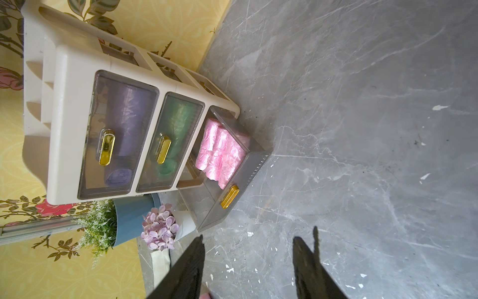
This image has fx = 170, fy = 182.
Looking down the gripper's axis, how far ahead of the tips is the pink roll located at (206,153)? Approx. 9.6 inches.
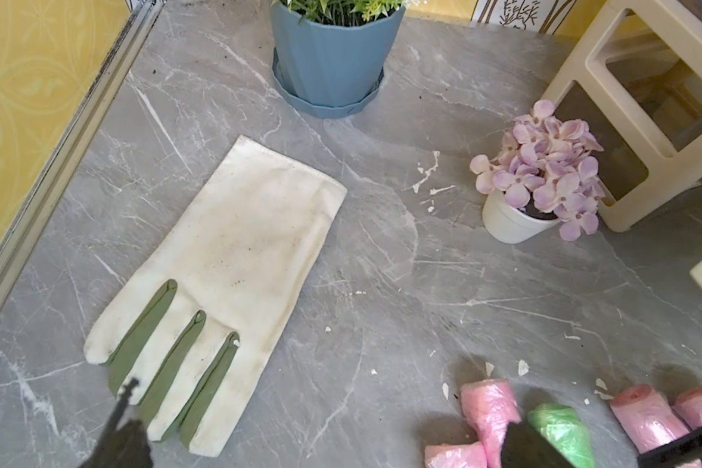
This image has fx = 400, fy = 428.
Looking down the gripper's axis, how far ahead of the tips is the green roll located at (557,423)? Approx. 5.3 inches.
